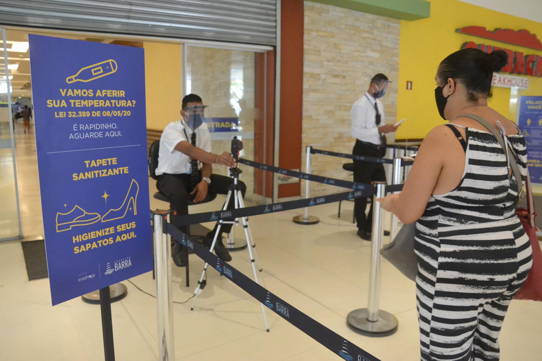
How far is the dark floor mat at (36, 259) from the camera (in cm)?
402.0
